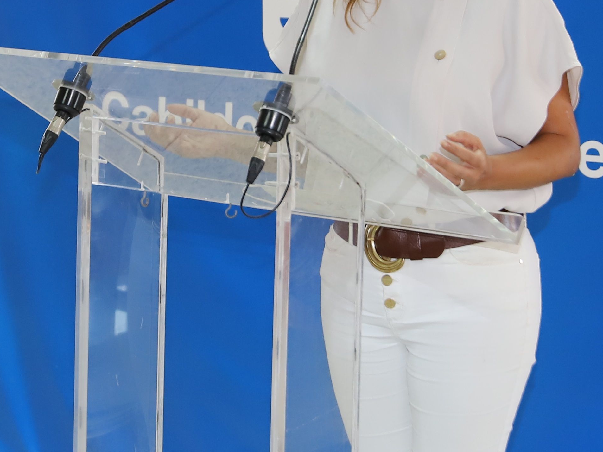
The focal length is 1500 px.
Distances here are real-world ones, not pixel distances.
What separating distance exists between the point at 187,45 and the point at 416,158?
1.68 m

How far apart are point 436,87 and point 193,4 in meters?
1.34

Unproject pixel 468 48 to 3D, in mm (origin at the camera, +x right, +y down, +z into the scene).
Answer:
(232, -249, 2138)

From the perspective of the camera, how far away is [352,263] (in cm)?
207

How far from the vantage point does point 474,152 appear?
1990mm

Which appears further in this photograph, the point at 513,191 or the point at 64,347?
the point at 64,347

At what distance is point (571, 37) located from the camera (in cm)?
297

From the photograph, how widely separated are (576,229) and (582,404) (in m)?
0.35

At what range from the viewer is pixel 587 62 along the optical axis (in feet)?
9.91

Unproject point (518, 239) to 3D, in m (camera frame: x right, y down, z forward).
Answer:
(0.29, 0.02, 2.04)

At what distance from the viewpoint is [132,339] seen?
6.68 feet

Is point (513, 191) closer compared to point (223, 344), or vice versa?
point (513, 191)

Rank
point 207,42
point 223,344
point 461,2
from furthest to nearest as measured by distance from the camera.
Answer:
point 207,42
point 223,344
point 461,2

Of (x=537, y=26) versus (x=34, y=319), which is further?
(x=34, y=319)

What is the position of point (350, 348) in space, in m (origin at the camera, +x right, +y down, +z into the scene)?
(0.06, 0.17, 2.05)

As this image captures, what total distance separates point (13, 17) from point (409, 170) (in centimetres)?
205

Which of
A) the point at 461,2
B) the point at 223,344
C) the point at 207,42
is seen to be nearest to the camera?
the point at 461,2

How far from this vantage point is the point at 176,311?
2189 millimetres

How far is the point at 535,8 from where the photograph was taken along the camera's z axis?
6.98 ft

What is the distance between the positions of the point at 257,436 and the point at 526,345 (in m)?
0.85

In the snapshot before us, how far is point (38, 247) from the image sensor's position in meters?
3.67

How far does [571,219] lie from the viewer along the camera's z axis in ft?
10.1

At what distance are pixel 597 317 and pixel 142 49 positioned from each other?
1.20 m
